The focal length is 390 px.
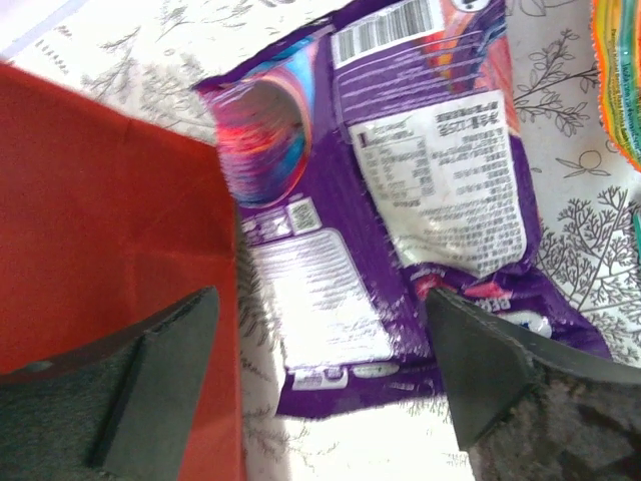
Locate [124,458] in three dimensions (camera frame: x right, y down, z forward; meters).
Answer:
(-0.041, 0.044, 0.080)

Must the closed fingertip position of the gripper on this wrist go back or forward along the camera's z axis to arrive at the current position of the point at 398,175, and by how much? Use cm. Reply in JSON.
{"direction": "back", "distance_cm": 2.1}

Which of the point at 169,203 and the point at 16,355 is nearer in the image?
the point at 16,355

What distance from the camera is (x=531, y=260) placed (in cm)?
13.4

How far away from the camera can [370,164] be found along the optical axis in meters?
0.130

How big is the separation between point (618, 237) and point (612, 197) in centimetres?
1.5

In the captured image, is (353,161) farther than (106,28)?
No

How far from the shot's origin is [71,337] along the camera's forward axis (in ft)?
0.394

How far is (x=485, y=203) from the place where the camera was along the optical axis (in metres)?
0.126

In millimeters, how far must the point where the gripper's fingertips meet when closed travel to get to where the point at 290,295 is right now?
19

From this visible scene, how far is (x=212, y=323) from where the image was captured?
0.140 metres

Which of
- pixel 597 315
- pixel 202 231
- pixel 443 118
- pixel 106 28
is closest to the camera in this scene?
pixel 443 118

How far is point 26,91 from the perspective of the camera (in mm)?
117

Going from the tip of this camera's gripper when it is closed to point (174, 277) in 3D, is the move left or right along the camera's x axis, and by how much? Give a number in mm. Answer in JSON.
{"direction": "left", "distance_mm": 59}

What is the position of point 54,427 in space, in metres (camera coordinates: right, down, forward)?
(-0.042, 0.028, 0.060)

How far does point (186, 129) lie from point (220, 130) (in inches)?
2.25

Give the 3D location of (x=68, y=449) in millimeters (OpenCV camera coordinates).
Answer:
(-43, 34, 65)

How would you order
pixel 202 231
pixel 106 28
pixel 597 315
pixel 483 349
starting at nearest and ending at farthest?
pixel 483 349, pixel 597 315, pixel 202 231, pixel 106 28

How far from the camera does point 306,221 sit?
14.6 centimetres

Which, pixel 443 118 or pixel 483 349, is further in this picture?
pixel 443 118

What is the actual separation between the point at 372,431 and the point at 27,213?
174 millimetres

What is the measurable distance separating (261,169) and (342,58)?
49 mm

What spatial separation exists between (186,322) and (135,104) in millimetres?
157

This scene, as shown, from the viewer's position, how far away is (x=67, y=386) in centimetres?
6.3

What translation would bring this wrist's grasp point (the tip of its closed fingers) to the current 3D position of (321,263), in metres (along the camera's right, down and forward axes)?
(0.000, -0.012, 0.002)

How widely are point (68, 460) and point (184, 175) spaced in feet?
0.400

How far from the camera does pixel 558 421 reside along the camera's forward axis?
0.213 ft
